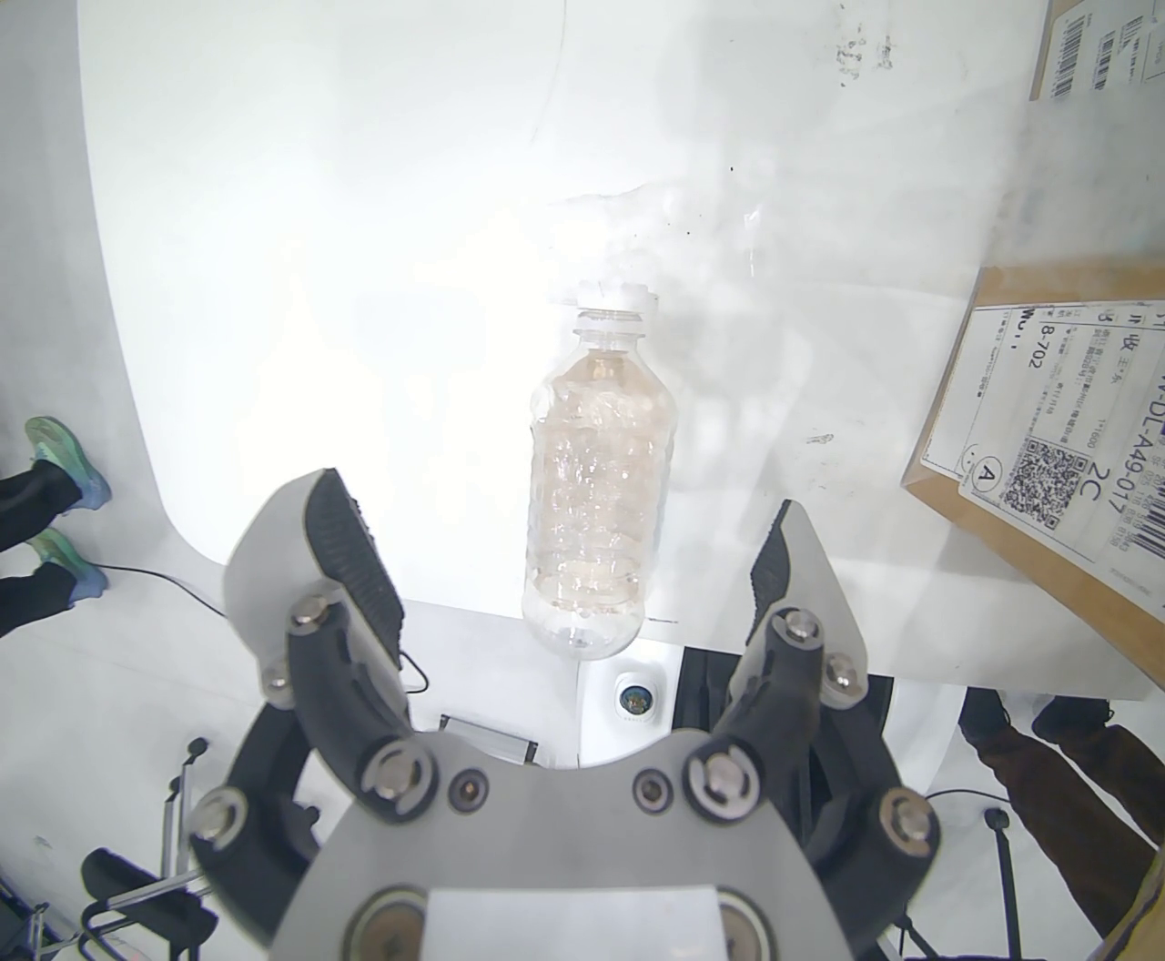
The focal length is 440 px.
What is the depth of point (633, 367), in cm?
18.6
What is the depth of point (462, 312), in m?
0.23
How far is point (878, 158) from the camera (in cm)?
17.6
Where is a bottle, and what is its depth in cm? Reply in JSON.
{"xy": [604, 415], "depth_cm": 18.1}
